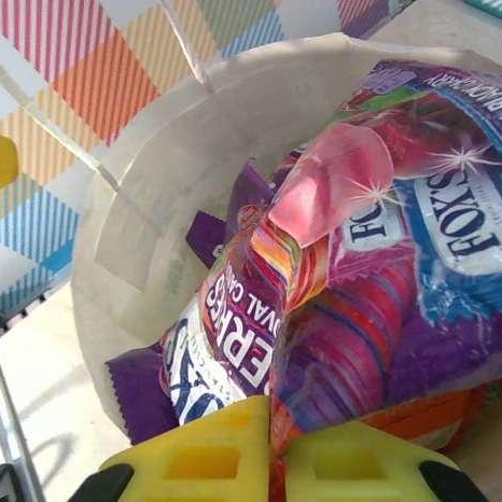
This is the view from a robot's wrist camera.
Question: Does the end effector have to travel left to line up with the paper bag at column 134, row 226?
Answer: Yes.

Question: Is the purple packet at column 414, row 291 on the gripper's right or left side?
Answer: Right.

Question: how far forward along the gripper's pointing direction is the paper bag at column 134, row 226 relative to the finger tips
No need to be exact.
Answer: 14 cm.

